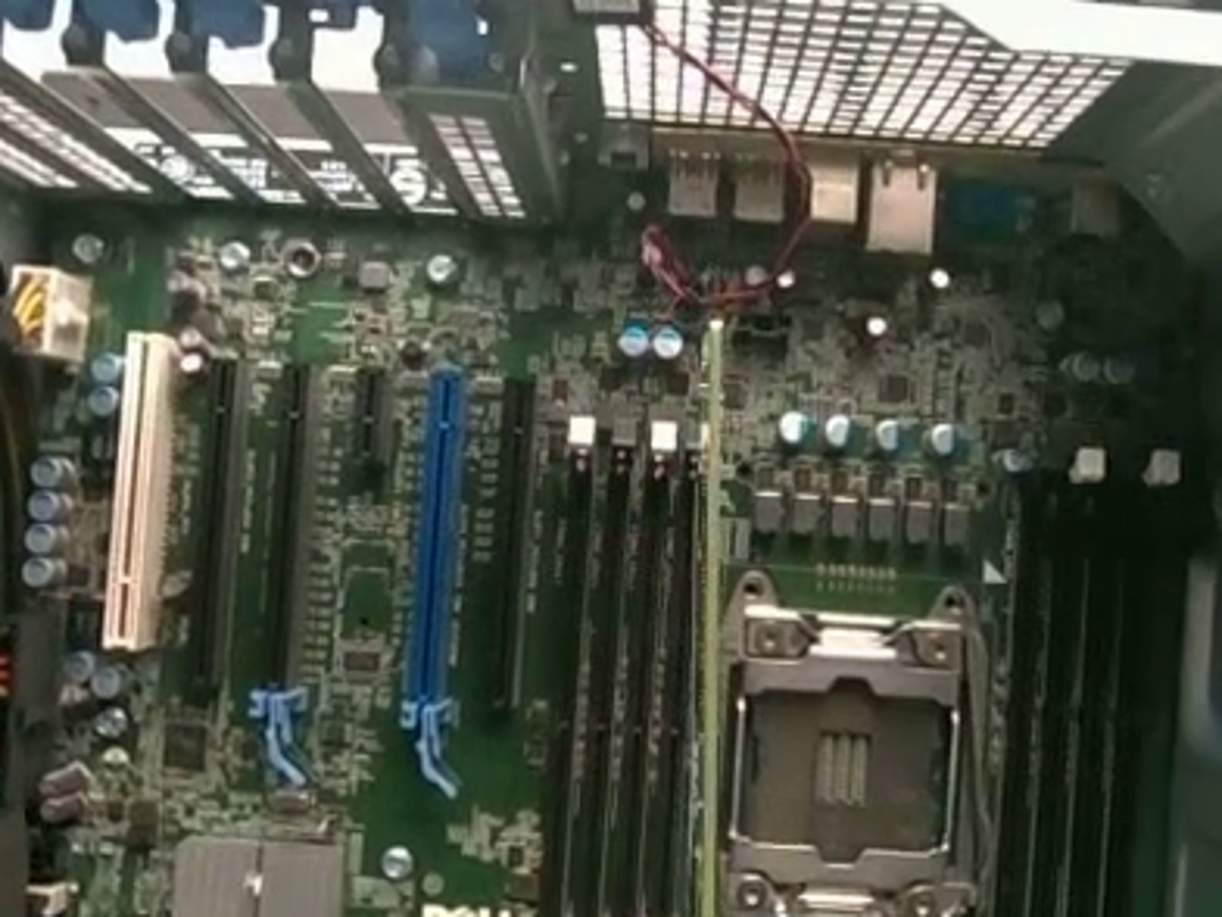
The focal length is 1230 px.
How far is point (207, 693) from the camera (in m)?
0.338
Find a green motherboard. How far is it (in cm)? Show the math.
Location: (416, 725)
Endpoints: (70, 708), (1142, 680)
Size in pixels = sqrt((1142 - 70)^2 + (708 - 680)^2) = 1072 px
Actual size ≈ 29.6 cm
Distance from the camera = focal length * actual size / size in pixels = 1230 * 29.6 / 1072 = 34.0 cm
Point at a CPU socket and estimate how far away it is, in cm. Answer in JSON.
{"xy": [858, 812], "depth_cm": 33.5}
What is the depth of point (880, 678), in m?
0.331
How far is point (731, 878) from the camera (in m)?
0.331
